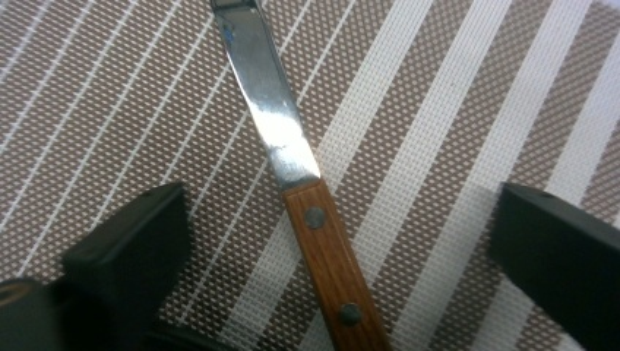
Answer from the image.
<question>Estimate depth: the surface at <600, 116>. I need it in centimeters.</question>
<answer>I'd say 9.9 cm.</answer>
<question>Please identify which of the surface at <142, 271> and the surface at <458, 141> is nearest the camera.</question>
<answer>The surface at <142, 271>, I think.</answer>
<question>The striped mat at <468, 110> to the knife at <306, 182>, how far (centimeters)?</question>
<answer>The distance is about 5.7 cm.</answer>
<question>At what distance from the camera does the surface at <228, 313> appear (centimeters)?</question>
<answer>9.6 cm from the camera.</answer>
<question>Let me know the depth of the striped mat at <468, 110>. I need it in centimeters.</question>
<answer>About 10.0 cm from the camera.</answer>
